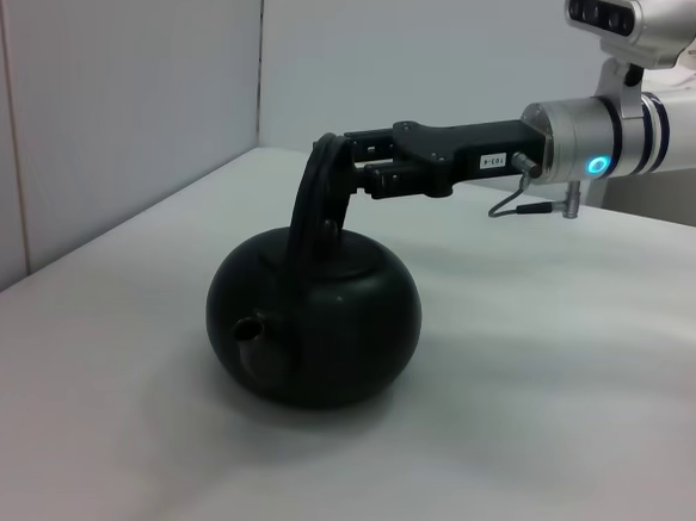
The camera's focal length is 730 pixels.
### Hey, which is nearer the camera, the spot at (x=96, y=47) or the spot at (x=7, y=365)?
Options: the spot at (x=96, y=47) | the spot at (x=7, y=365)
the spot at (x=7, y=365)

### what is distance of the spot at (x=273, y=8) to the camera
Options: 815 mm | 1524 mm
815 mm

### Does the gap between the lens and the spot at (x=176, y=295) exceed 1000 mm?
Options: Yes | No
No

